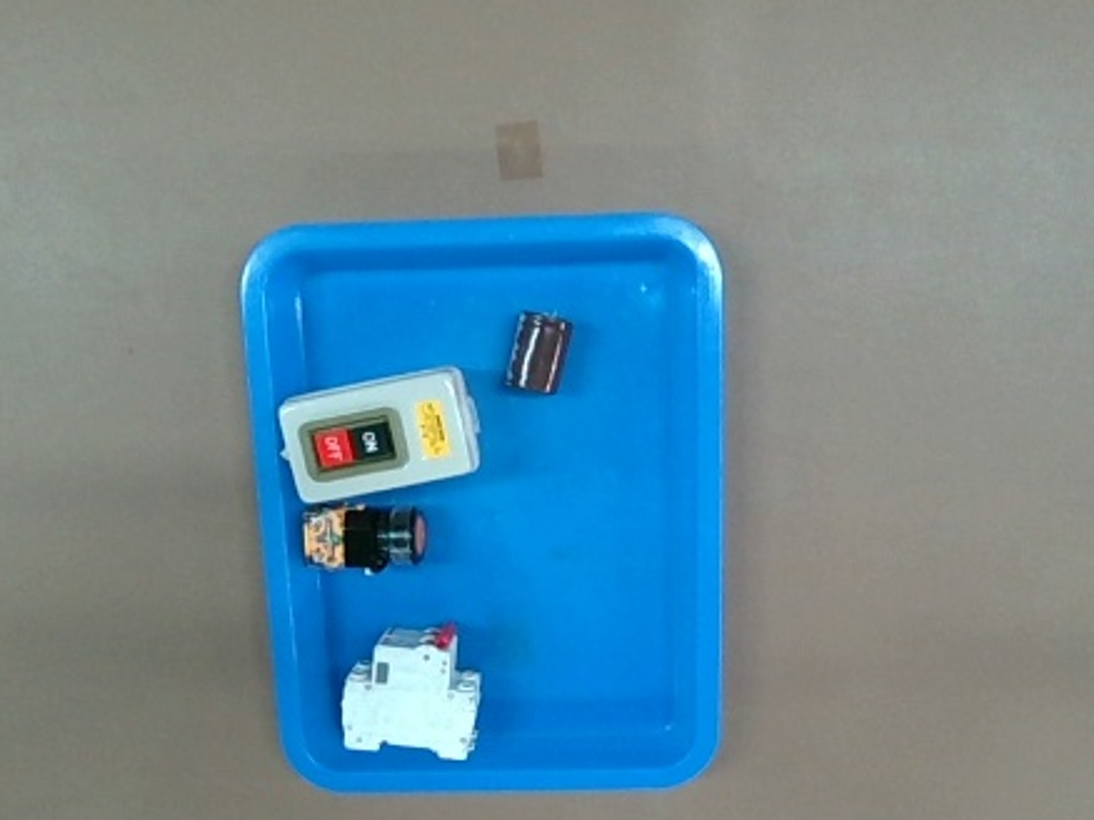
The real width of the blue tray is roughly 26.1 cm.
